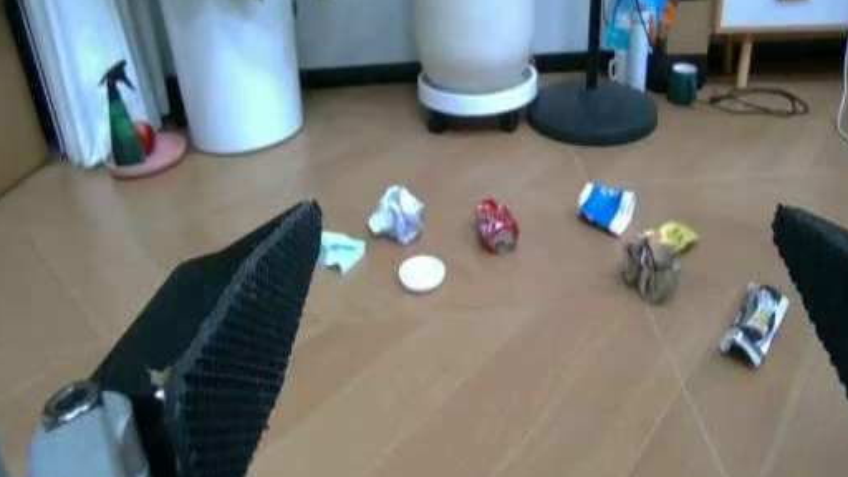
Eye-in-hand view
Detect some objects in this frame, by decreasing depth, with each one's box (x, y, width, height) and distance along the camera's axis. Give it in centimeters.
1. green spray bottle: [99, 60, 47, 106]; 147.7 cm
2. blue and white wrapper: [578, 181, 58, 56]; 120.1 cm
3. crumpled white paper: [368, 186, 58, 59]; 116.8 cm
4. crushed red can: [475, 199, 45, 56]; 113.6 cm
5. yellow wrapper: [644, 222, 55, 31]; 113.3 cm
6. white round lid: [398, 255, 48, 38]; 107.3 cm
7. silver snack wrapper: [719, 283, 69, 85]; 91.1 cm

